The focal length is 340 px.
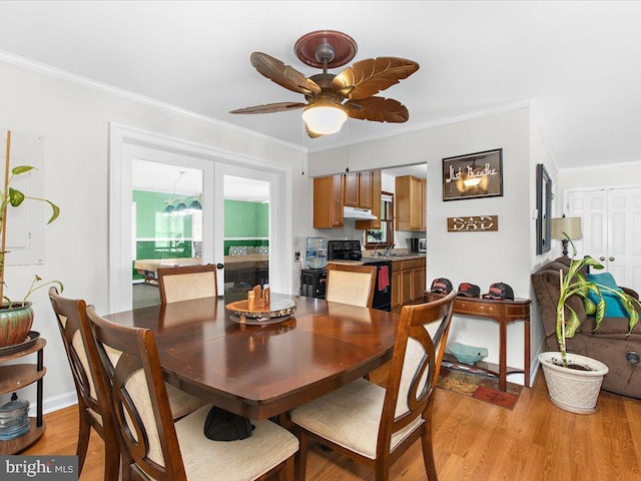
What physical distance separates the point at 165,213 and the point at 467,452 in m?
2.95

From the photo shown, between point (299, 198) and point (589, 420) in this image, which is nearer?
point (589, 420)

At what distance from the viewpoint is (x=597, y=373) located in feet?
7.48

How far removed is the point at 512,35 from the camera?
191cm

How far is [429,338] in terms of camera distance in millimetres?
1283

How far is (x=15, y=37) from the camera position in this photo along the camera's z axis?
1.98m

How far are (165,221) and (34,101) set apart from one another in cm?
125

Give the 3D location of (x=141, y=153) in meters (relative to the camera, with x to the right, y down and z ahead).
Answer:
(-1.55, -0.75, 2.93)

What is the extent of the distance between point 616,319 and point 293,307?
2.69 meters

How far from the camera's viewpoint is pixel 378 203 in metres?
5.40

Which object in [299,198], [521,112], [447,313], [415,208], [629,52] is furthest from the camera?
[415,208]

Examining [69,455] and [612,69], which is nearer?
[69,455]

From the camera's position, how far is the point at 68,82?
7.98 feet

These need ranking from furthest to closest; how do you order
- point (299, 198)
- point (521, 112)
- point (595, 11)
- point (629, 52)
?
1. point (299, 198)
2. point (521, 112)
3. point (629, 52)
4. point (595, 11)

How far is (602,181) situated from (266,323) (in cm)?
623

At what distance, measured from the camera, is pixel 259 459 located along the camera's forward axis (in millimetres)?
1173

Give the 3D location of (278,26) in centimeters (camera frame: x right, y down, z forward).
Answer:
(-23, -116, 183)

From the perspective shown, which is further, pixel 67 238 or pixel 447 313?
pixel 67 238

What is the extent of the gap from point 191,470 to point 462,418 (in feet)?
6.12

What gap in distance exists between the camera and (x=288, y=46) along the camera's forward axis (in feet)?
6.62

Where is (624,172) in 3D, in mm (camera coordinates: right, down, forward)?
(4746, -1055, 5270)

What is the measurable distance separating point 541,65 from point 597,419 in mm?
2399

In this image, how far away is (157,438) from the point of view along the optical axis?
3.34 ft
